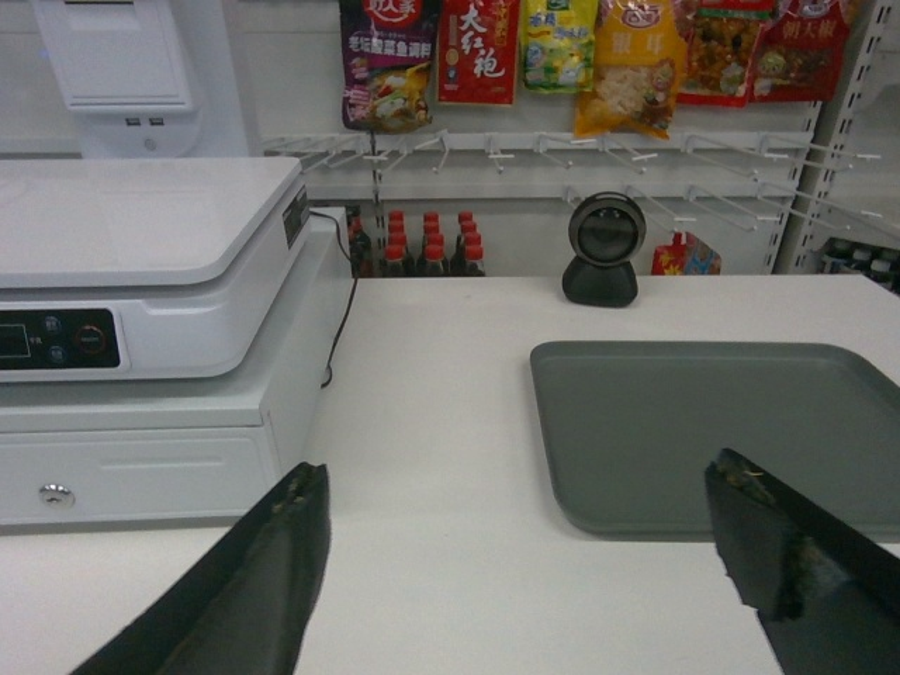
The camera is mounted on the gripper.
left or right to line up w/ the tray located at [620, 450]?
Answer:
right
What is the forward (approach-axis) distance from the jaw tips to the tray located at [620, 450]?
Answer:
~0.285 metres
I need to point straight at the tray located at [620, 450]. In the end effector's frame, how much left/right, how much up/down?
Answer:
0.122 metres right, then 0.240 metres down
